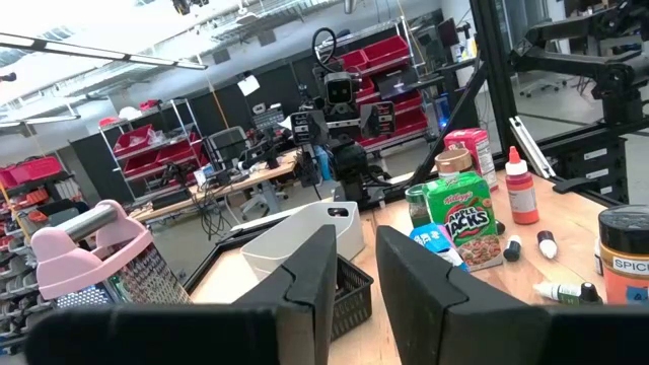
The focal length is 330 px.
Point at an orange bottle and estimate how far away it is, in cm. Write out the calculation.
Location: (519, 180)
Edge pixels: (513, 146), (526, 223)
Apparent size = sqrt((526 - 513)^2 + (223 - 146)^2) = 78 px
Actual size ≈ 11.9 cm
Distance from the camera = focal length * actual size / apparent size = 330 * 11.9 / 78 = 50.3 cm
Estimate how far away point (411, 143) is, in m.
5.027
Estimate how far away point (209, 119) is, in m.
4.694
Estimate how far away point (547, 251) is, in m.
0.407
